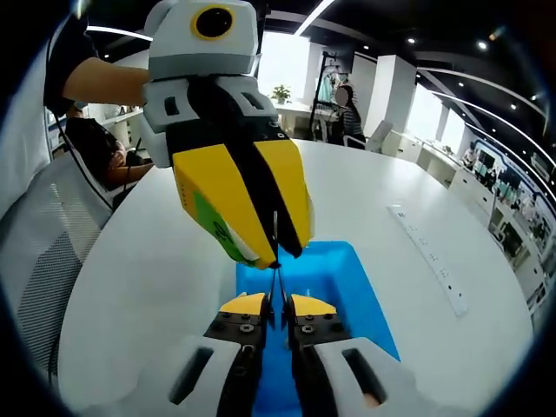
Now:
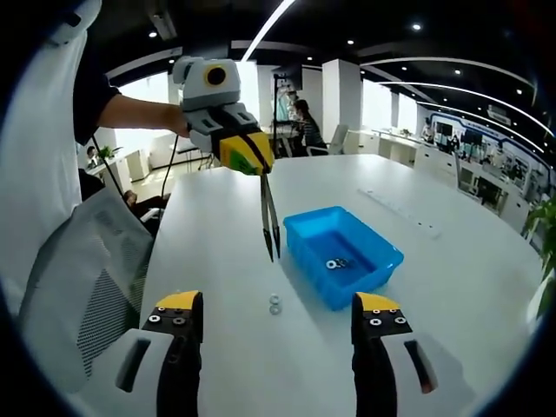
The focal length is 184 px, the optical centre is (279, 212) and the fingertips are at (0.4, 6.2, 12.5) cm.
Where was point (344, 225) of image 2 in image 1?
[343, 272]
